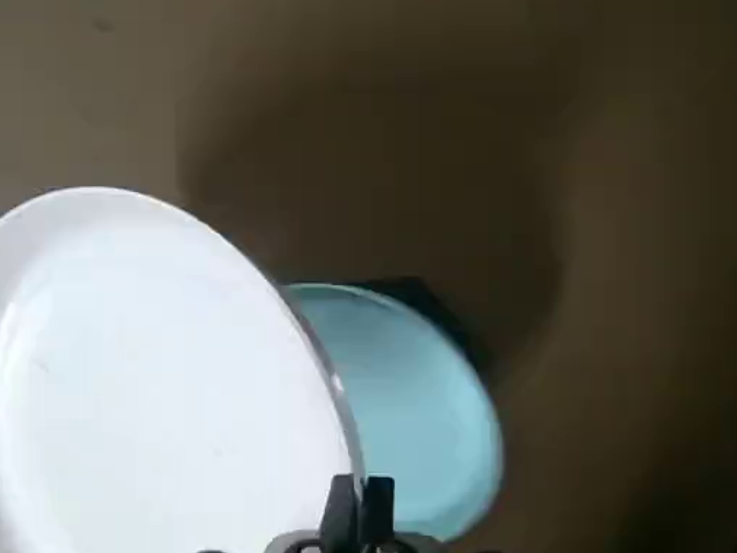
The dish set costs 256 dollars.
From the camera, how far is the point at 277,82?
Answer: 31.9 cm
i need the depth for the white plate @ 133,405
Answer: 18.7 cm
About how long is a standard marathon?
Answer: About 42 kilometres
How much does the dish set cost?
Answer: The dish set costs 256 dollars.
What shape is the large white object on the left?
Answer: Round
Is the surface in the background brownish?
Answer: Yes, the background surface is brownish.
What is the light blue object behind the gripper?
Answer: A plate
